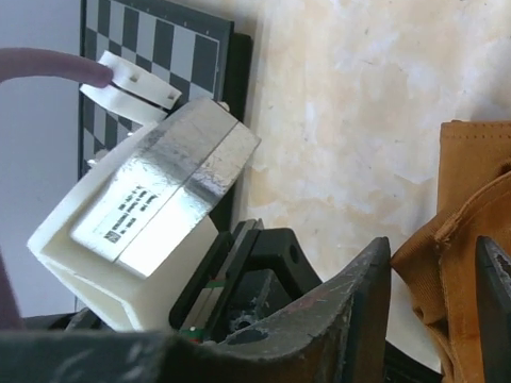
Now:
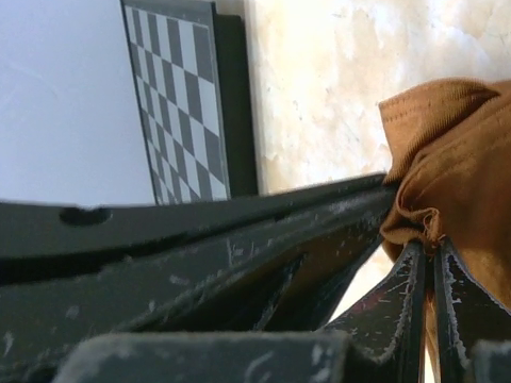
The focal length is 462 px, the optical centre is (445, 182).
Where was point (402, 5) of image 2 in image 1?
[438, 70]
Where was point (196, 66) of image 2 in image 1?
[190, 73]
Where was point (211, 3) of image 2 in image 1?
[230, 22]
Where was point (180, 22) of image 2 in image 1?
[177, 28]
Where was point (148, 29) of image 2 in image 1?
[122, 22]
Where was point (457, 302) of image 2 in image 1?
out of view
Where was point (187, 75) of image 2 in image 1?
[175, 77]
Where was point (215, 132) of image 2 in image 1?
hidden
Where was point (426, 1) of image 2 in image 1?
[462, 73]
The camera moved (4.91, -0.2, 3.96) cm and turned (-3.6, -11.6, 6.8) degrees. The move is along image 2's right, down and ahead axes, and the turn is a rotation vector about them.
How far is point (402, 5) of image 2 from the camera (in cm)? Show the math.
Same point in image 1: (438, 70)
Lens distortion: small
With the camera's turn undone = (438, 70) rotated by (3.6, 11.6, -6.8) degrees = (518, 33)
Disparity in x = 518 - 402 = 116 px
Pixels from centre = 518 - 445 = 73 px
Depth = (focal length × move right - pixels from centre × move ahead) / disparity = (462 × 4.91 - 73 × 3.96) / 116 = (2268.42 - 289.08) / 116 = 1979.34 / 116 = 17.1 cm
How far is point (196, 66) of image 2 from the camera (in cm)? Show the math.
Same point in image 1: (190, 73)
Lens distortion: small
With the camera's turn undone = (190, 73) rotated by (3.6, 11.6, -6.8) degrees = (287, 76)
Disparity in x = 287 - 196 = 91 px
Pixels from centre = 287 - 445 = -158 px
Depth = (focal length × move right - pixels from centre × move ahead) / disparity = (462 × 4.91 - (-158) × 3.96) / 91 = (2268.42 - (-625.68)) / 91 = 2894.1 / 91 = 31.8 cm
